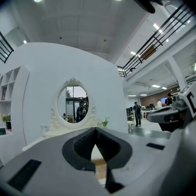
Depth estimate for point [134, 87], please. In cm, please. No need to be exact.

396 cm

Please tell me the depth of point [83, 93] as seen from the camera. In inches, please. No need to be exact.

34 in

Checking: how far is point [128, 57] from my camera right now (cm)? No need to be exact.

407 cm

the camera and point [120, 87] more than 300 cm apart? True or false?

False

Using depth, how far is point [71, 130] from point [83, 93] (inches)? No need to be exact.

22 in

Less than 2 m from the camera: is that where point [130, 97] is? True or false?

False

